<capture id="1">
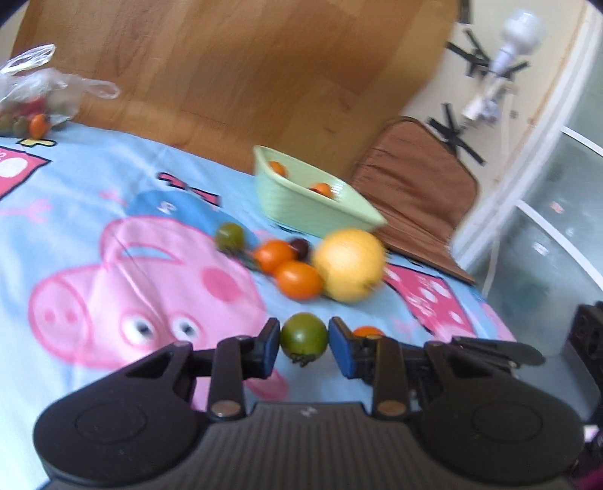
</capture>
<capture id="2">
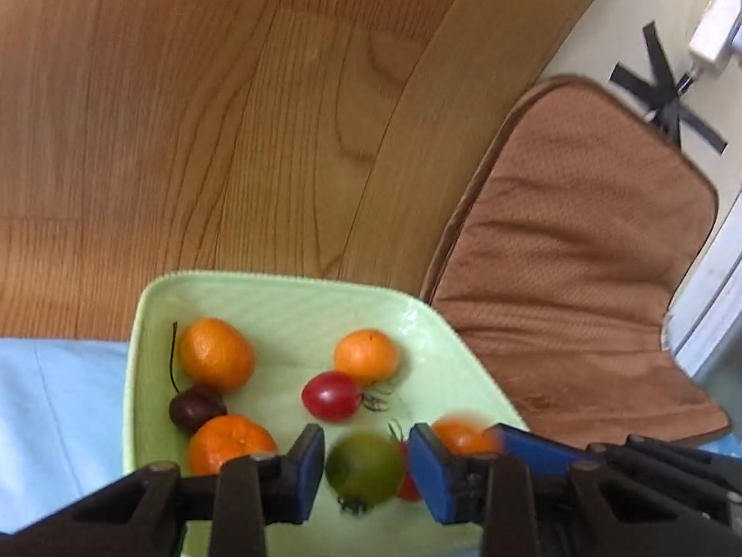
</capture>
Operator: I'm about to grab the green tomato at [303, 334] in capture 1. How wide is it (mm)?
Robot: ~27mm
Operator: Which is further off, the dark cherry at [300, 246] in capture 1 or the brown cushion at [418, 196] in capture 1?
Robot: The brown cushion
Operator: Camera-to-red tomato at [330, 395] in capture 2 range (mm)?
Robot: ~231mm
